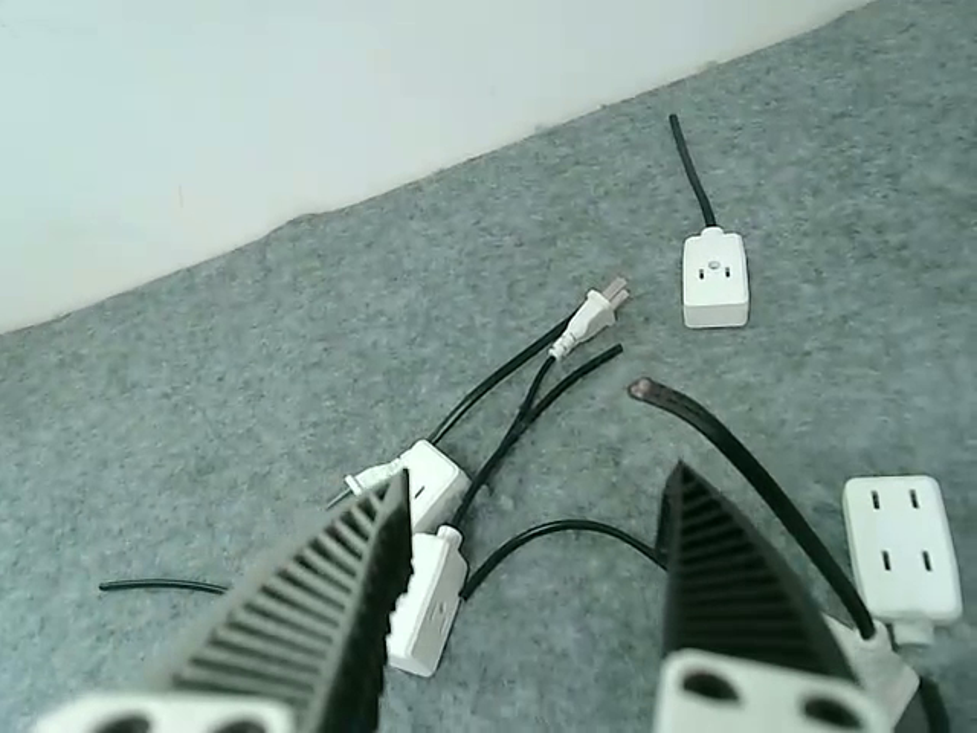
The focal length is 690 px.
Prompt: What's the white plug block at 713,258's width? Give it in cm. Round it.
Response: 3 cm

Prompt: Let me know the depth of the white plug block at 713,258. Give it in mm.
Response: 343 mm

